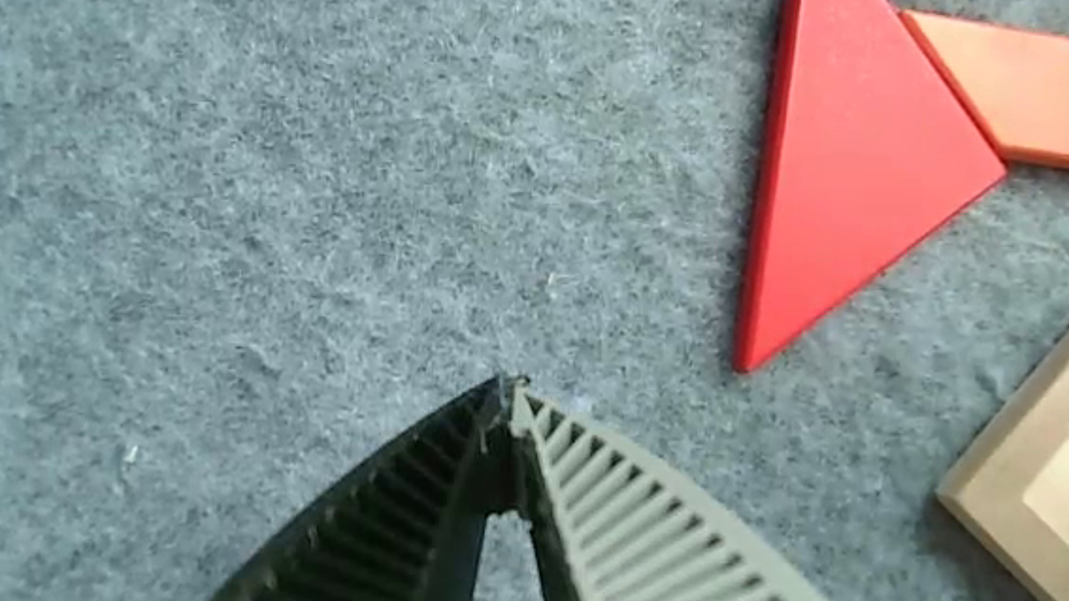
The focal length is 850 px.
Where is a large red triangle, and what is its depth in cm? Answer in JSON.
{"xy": [855, 144], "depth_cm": 16.6}
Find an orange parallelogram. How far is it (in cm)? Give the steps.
Position in the image: (1051, 98)
Opposite edges: (1021, 163), (1042, 34)
Apparent span = √((1042 - 1021)² + (163 - 34)²) = 131 px
Actual span ≈ 2.7 cm
Depth = focal length · actual span / apparent span = 850 · 2.7 / 131 = 17.5 cm
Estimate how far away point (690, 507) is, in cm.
9.7
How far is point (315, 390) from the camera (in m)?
0.161
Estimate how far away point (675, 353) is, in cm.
16.8
